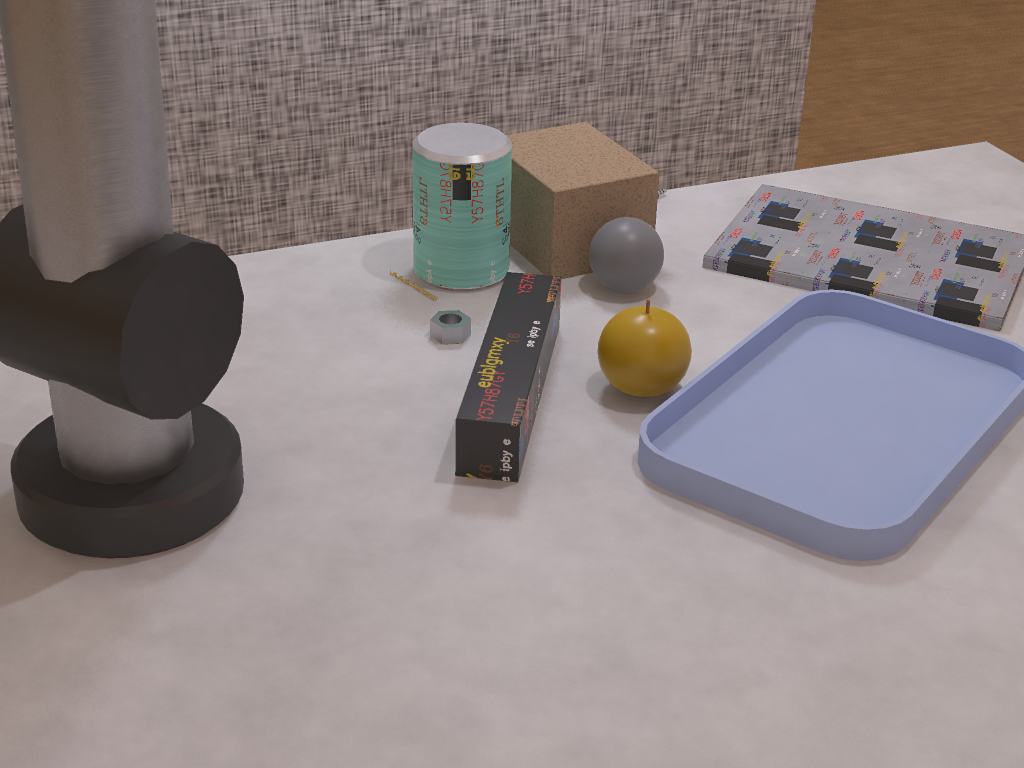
Q1. Tell me the distance from the viewpoint to the book at [873, 254]. In centimeters, please.
A1. ~123.6 cm

Q2. Find the depth of the ball at [626, 254]. In centimeters, please.
A2. ~115.8 cm

Q3. distance camera point [655, 436]
In centimeters, please.
A3. ~101.0 cm

Q4. Depth of the nut at [450, 327] from the viewer? In centimeters, please.
A4. ~111.2 cm

Q5. Along the viewing direction, how far away is the box at [573, 194]? In centimeters, please.
A5. ~117.8 cm

Q6. What distance is point [955, 265] from the camera at? In centimeters, please.
A6. ~122.2 cm

Q7. Give me the depth of point [779, 302]. In centimeters, please.
A7. ~118.6 cm

